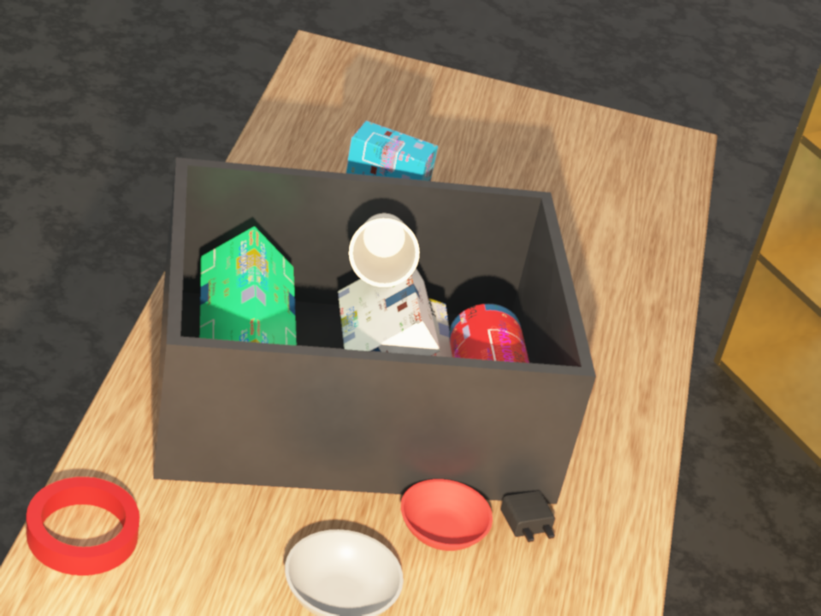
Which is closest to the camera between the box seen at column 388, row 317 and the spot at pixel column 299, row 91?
the box seen at column 388, row 317
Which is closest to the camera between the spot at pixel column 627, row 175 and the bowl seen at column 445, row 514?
the bowl seen at column 445, row 514
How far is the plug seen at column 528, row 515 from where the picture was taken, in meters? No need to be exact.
about 1.7 meters
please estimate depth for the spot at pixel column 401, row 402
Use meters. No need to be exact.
about 1.6 meters
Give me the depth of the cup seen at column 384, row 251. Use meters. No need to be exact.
about 1.8 meters
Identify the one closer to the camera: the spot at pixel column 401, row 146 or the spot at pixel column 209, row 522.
the spot at pixel column 209, row 522
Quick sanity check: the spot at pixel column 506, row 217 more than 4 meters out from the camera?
no
